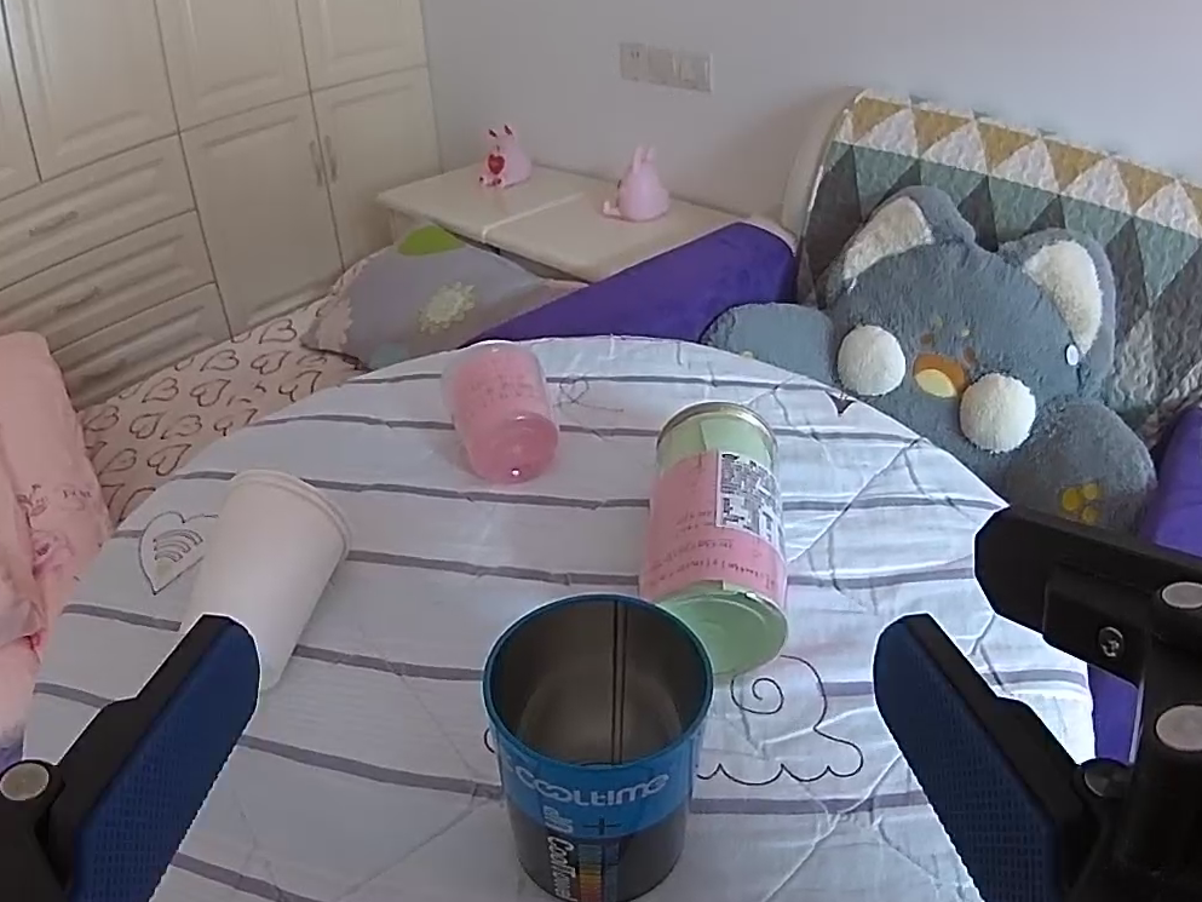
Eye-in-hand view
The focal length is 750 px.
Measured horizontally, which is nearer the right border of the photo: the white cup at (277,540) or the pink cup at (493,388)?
the pink cup
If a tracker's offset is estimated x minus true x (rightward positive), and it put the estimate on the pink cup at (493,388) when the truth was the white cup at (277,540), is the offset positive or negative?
positive
